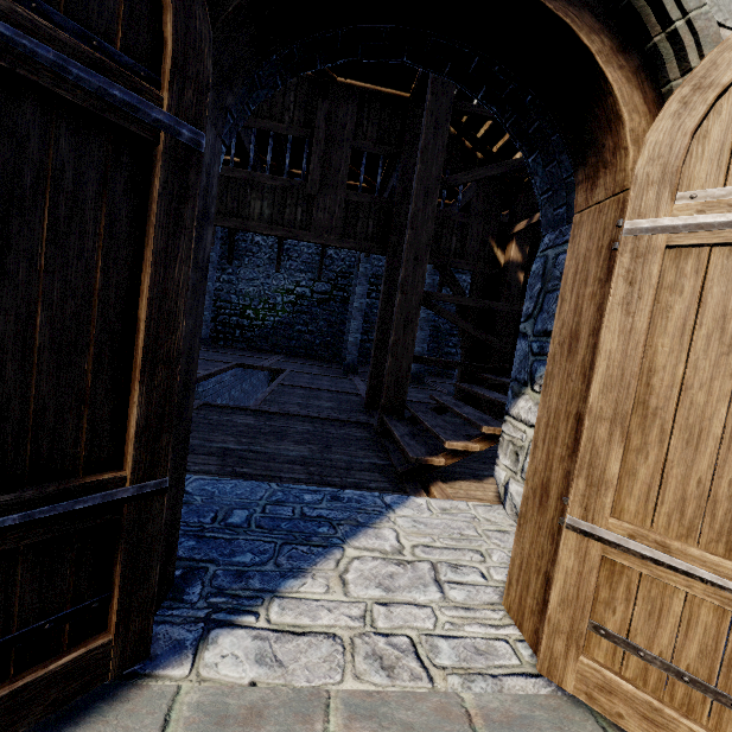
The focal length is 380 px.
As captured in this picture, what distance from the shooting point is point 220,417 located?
532cm

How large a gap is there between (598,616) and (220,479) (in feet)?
9.00

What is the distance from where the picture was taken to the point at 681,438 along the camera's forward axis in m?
1.29

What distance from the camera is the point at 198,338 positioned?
170 centimetres

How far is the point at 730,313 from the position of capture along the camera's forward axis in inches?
48.2

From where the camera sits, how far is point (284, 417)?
5853mm

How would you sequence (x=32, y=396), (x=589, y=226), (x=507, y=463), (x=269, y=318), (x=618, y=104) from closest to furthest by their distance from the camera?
(x=32, y=396) → (x=618, y=104) → (x=589, y=226) → (x=507, y=463) → (x=269, y=318)

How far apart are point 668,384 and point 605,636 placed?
3.18 ft

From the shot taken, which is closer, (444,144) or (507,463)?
(507,463)

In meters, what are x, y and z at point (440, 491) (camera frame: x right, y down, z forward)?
(0.72, 1.21, 3.63)

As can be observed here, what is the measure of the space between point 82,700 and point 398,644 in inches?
46.8

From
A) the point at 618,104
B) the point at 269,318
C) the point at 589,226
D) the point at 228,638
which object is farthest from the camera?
the point at 269,318

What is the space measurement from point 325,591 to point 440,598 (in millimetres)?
633

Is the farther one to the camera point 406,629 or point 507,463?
point 507,463

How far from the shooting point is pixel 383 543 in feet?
8.35

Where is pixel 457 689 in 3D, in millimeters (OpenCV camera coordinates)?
(371, 1312, 1523)

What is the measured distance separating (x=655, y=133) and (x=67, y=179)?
1.88 metres

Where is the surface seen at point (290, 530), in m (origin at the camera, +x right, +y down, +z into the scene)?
(-0.51, 1.10, 2.54)

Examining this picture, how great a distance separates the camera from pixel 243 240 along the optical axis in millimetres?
18320

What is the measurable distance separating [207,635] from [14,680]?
688 millimetres

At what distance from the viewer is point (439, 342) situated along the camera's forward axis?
19.3m

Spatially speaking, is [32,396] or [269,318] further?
[269,318]

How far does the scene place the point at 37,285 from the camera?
0.98 m
